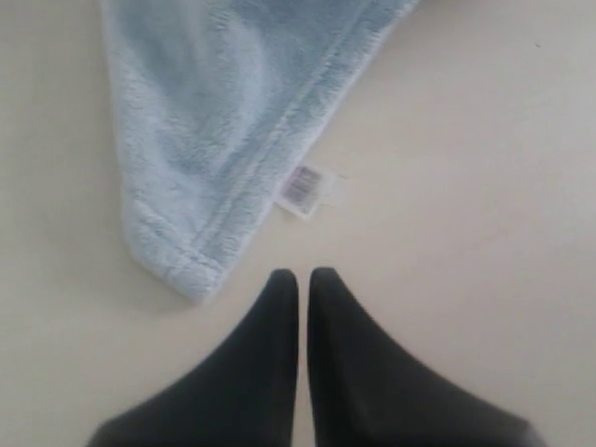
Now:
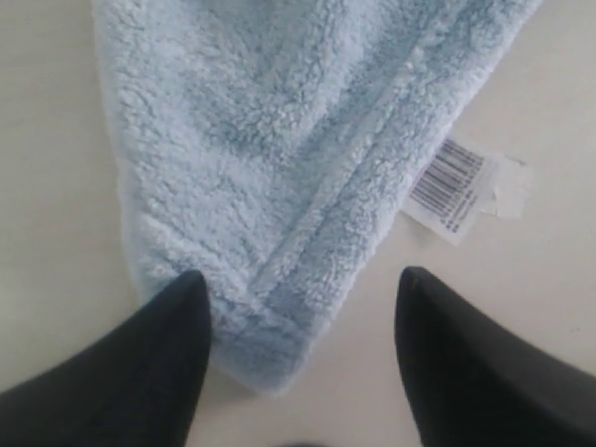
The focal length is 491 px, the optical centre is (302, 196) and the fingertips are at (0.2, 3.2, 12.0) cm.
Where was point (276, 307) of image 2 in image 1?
[206, 253]
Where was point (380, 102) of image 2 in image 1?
[263, 144]
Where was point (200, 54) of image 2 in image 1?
[168, 121]
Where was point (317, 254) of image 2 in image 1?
[229, 224]
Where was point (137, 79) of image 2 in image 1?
[135, 132]
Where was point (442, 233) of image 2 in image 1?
[299, 214]
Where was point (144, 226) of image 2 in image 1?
[134, 206]
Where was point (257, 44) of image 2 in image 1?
[198, 116]
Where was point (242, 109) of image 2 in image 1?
[188, 148]
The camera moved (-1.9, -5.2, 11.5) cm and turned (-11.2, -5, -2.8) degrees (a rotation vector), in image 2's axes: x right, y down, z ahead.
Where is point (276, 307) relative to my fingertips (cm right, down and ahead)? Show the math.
Same point in image 1: (206, 253)
Lens distortion: small
Without the rotation = (206, 253) rotated by (11.2, 5, 2.8) degrees = (250, 153)
Disparity in y = 153 - 307 = -154 px
Pixels from centre = 153 - 196 = -43 px
Depth = (focal length × move down - pixels from centre × move ahead) / disparity = (491 × (-5.2) - (-43) × 11.5) / (-154) = (-2553.2 - (-494.5)) / (-154) = -2058.7 / (-154) = 13.4 cm
Right of the camera = (x - centre x) × depth / focal length = (276 - 302) × 13.4 / 491 = -0.7 cm
Down from the camera = (y - centre y) × depth / focal length = (307 - 196) × 13.4 / 491 = 3.0 cm
Offset = (right, down, depth) - fingertips = (-0.7, 3.0, 13.4) - (0.2, 3.2, 12.0) = (-0.9, -0.2, 1.4) cm
Would closing now pinch that exact spot? maybe
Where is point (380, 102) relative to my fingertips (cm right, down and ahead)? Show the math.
Same point in image 1: (263, 144)
Lens distortion: small
Without the rotation = (263, 144) rotated by (11.2, 5, 2.8) degrees = (310, 43)
Disparity in x = 310 - 380 = -70 px
Pixels from centre = 310 - 302 = 8 px
Depth = (focal length × move right - pixels from centre × move ahead) / disparity = (491 × (-1.9) - 8 × 11.5) / (-70) = (-932.9 - 92) / (-70) = -1024.9 / (-70) = 14.6 cm
Right of the camera = (x - centre x) × depth / focal length = (380 - 302) × 14.6 / 491 = 2.3 cm
Down from the camera = (y - centre y) × depth / focal length = (102 - 196) × 14.6 / 491 = -2.8 cm
Offset = (right, down, depth) - fingertips = (2.3, -2.8, 14.6) - (0.2, 3.2, 12.0) = (2.1, -6.0, 2.6) cm
Would closing now pinch that exact spot? no
